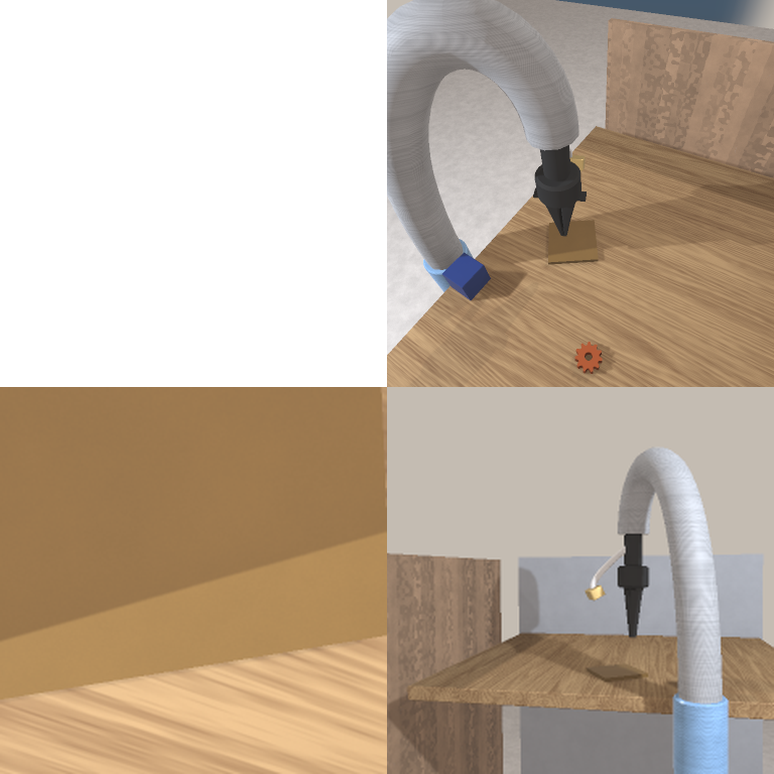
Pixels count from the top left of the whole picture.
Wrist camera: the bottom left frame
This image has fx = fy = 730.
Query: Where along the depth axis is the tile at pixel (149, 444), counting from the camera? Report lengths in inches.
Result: 7 in
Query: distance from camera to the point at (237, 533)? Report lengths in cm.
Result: 18 cm
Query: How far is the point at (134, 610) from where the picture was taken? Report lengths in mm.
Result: 183 mm
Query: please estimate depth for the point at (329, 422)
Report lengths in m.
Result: 0.17 m
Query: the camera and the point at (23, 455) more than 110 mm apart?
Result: yes
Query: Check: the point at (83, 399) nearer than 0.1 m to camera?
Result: no
